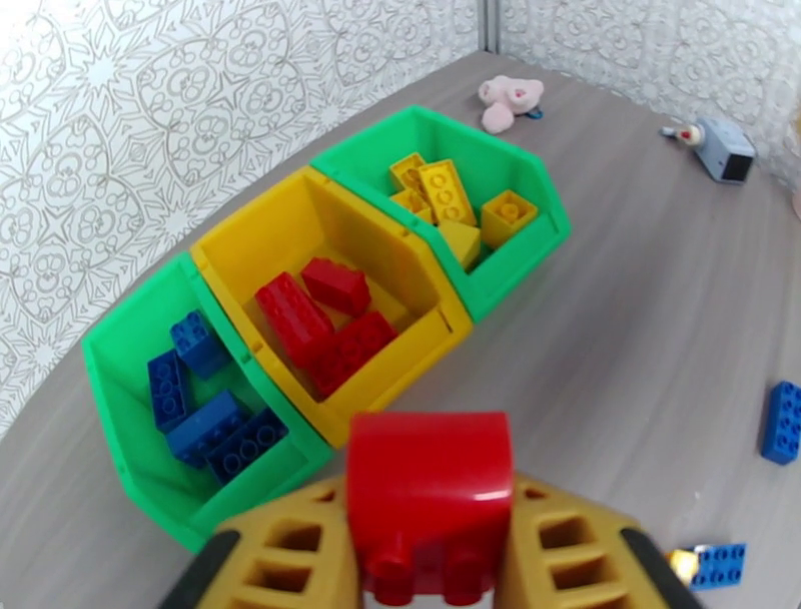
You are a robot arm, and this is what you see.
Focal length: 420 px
If you rescaled a life-size picture of the yellow bin at <306, 216> to the real size of the red four-stud plastic brick at <304, 329>, would it get smaller? yes
If someone pokes the left side of the red four-stud plastic brick at <304, 329> from the camera's perspective, does it slide farther or closer with respect to the red lego at <430, 479>? closer
Suppose the red lego at <430, 479> stays put and the red four-stud plastic brick at <304, 329> gets nudged away from it. Seen from the camera, does the red four-stud plastic brick at <304, 329> slide right or left? left
Compared with the red four-stud plastic brick at <304, 329>, does the red lego at <430, 479> need the focus ring turned more toward minimum focus? yes
Making a collage where they overlap and the real depth order is kept, which of the red four-stud plastic brick at <304, 329> or the red lego at <430, 479> goes behind? the red four-stud plastic brick
